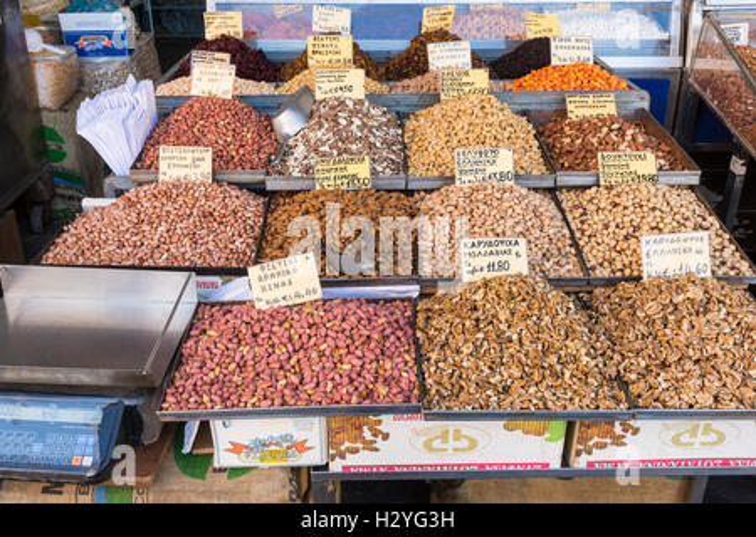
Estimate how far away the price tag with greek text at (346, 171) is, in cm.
283.0
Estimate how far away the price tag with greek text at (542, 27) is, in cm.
414.8
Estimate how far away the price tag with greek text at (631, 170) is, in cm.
286.5
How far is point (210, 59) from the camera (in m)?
3.584
